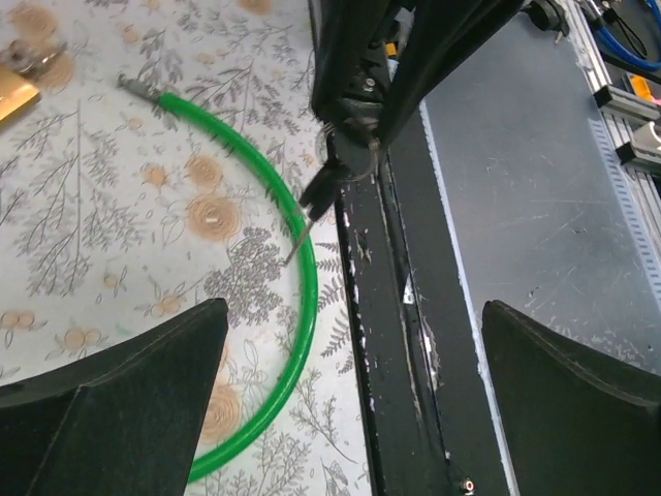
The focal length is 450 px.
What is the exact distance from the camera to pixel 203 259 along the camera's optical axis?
34.5 centimetres

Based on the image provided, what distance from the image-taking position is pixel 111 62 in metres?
0.377

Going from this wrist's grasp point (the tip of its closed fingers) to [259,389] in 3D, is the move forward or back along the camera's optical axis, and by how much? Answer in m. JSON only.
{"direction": "forward", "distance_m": 0.175}

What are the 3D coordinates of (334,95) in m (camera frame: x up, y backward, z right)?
(0.053, -0.155, 0.002)

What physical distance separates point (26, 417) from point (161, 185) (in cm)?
31.2

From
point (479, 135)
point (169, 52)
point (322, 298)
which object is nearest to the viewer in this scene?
point (322, 298)

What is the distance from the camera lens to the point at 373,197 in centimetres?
43.5

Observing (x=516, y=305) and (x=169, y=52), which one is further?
(x=516, y=305)

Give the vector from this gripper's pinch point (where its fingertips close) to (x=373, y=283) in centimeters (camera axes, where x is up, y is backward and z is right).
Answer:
(-1.2, -24.9, 3.1)

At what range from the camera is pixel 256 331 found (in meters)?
0.339

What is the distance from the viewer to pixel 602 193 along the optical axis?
61.5 centimetres

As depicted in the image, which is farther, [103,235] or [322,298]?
[322,298]

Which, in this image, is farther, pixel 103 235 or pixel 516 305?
pixel 516 305

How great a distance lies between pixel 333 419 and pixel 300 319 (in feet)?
0.261

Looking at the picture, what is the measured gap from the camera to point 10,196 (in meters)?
0.309

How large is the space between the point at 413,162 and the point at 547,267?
0.202 m

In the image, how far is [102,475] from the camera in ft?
0.267

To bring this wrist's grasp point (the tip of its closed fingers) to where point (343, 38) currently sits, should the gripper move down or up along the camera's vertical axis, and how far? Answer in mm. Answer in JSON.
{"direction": "up", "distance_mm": 87}

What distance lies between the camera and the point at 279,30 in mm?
470

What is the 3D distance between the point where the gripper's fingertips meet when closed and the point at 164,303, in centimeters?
21.4

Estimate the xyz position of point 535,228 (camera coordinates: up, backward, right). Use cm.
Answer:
(2.3, -51.9, 24.8)

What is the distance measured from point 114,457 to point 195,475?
22.8 centimetres

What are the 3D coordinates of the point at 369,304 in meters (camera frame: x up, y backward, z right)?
(-0.049, -0.388, 0.035)

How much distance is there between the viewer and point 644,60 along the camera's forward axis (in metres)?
0.901

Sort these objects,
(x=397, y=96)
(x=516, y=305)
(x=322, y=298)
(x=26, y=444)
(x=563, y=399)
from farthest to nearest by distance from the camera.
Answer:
(x=516, y=305)
(x=322, y=298)
(x=397, y=96)
(x=563, y=399)
(x=26, y=444)

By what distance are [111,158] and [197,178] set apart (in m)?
0.063

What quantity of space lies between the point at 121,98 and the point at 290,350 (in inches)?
9.57
